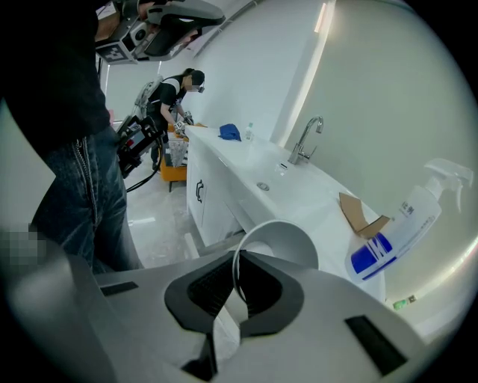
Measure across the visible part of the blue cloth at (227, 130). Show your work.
Actual size ≈ 12.7 cm
Edges: (219, 130), (239, 132)
Apparent size = sqrt((239 - 219)^2 + (132 - 130)^2) = 20 px
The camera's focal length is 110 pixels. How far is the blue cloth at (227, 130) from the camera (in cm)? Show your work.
Depth = focal length * actual size / apparent size = 110 * 12.7 / 20 = 69.8 cm
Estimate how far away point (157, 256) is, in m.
0.683
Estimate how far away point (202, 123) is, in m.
1.699
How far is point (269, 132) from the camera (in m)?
0.722
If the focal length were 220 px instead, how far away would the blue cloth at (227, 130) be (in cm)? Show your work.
Depth = focal length * actual size / apparent size = 220 * 12.7 / 20 = 139.7 cm
